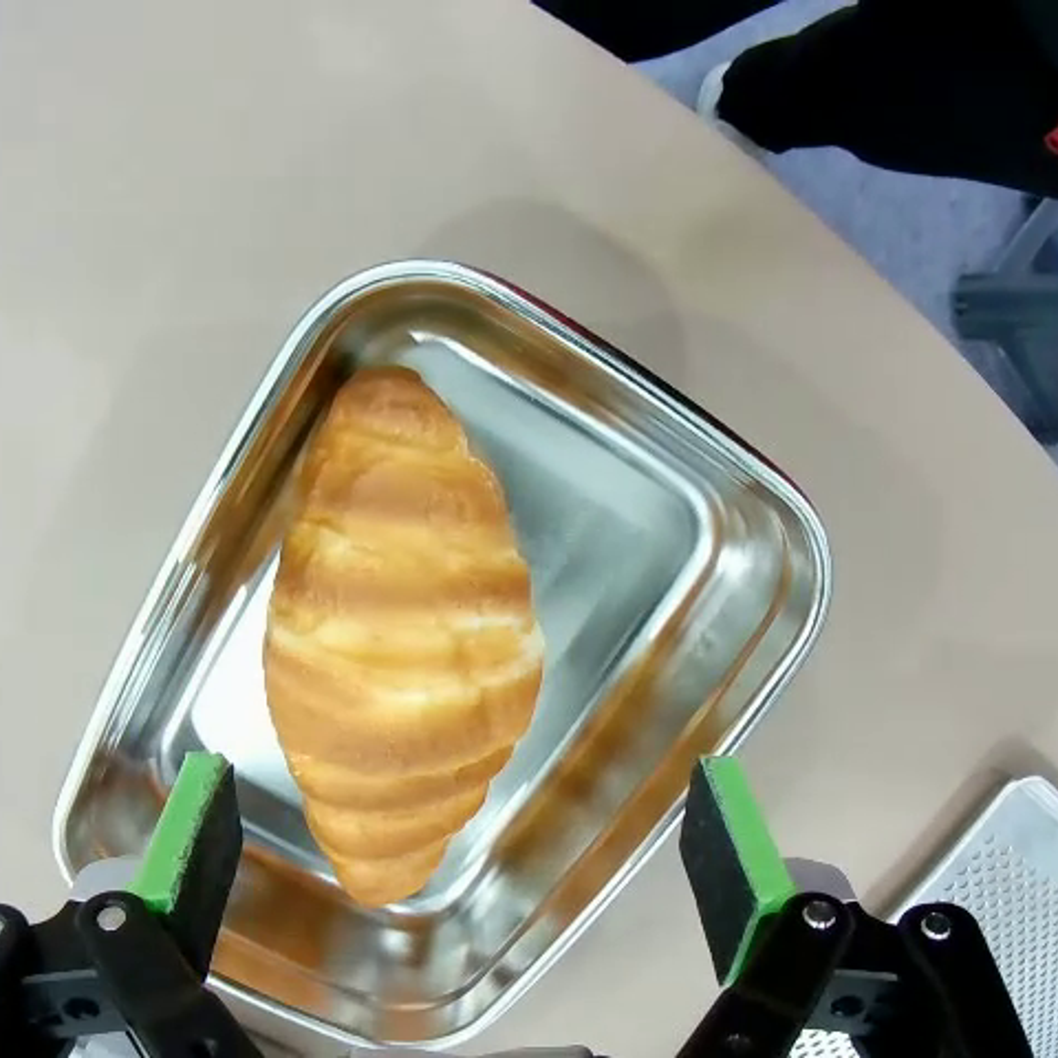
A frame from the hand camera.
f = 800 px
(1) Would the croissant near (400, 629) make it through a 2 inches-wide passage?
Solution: no
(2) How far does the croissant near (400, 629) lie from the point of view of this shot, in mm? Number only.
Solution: 173
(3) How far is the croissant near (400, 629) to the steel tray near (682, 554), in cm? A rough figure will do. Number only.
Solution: 8
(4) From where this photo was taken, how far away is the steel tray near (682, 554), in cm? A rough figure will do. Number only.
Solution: 21
